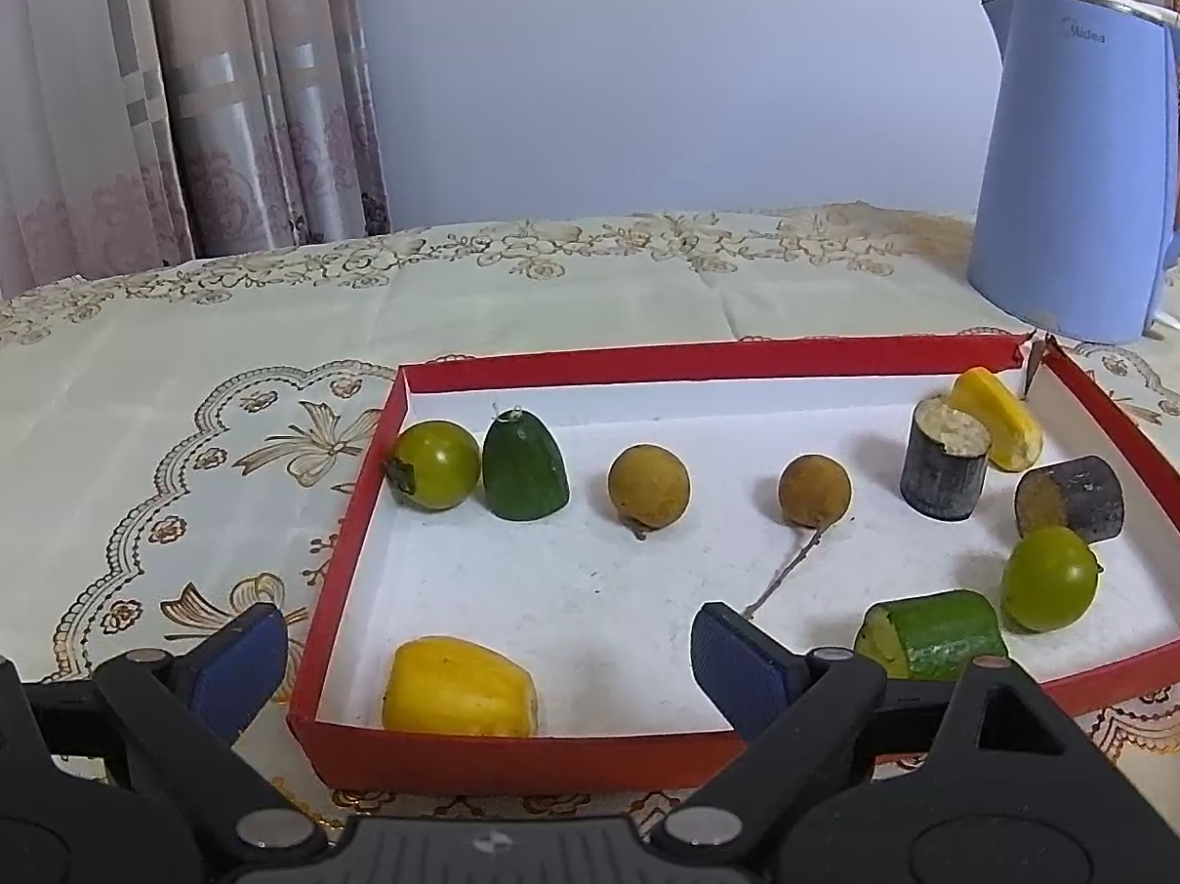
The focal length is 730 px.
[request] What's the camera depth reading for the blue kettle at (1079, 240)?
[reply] roughly 34 centimeters
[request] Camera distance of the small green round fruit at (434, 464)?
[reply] roughly 27 centimeters
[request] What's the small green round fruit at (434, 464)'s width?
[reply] roughly 3 centimeters
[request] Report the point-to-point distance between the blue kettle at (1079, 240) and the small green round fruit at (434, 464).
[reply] roughly 43 centimeters
